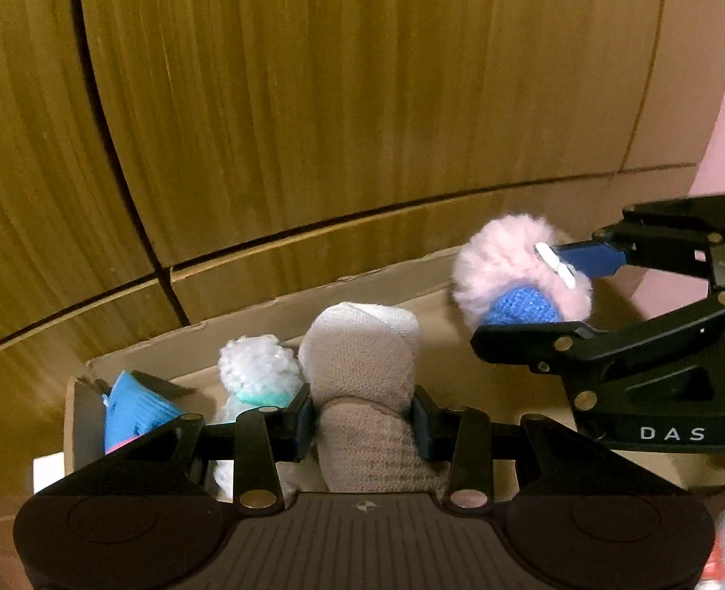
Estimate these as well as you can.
Which is the more faraway one, the rolled beige sock at pixel (362, 364) or the blue toy at pixel (131, 410)? Reply in plain English.
Checking the rolled beige sock at pixel (362, 364) against the blue toy at pixel (131, 410), the farther from the camera turns out to be the blue toy.

What distance is there between the surface at (291, 29) and the rolled beige sock at pixel (362, 364)? Reply in plain English.
The estimated distance from the rolled beige sock at pixel (362, 364) to the surface at (291, 29) is 12.1 centimeters.

Which is the more faraway one, the surface at (483, 173) or the surface at (209, 54)? Reply in plain English.
From the camera's viewpoint, the farther of the surface at (483, 173) and the surface at (209, 54) is the surface at (483, 173).

Looking at this photo, what's the depth of the surface at (291, 29)? Reply in plain English.
From where the picture was taken, the surface at (291, 29) is about 9.5 centimeters away.

Based on this photo, what's the distance between the blue toy at pixel (131, 410) and the cardboard box at pixel (280, 317)? Reply in plain English.
distance from the blue toy at pixel (131, 410) to the cardboard box at pixel (280, 317) is roughly 9.7 centimeters

Quick check: how far is the surface at (243, 164) from the surface at (483, 173)? Reply in plain English.
The distance separating the surface at (243, 164) and the surface at (483, 173) is roughly 12.0 centimeters.

Which one is more in the foreground, the cardboard box at pixel (280, 317) or the surface at (149, 285)? Reply in plain English.
In the comparison between the cardboard box at pixel (280, 317) and the surface at (149, 285), the closer to the camera is the surface at (149, 285).

What's the spatial distance between the surface at (145, 47) and the surface at (524, 189)? Reply in plain English.
Measured in 3D, the distance from the surface at (145, 47) to the surface at (524, 189) is 20.5 centimeters.

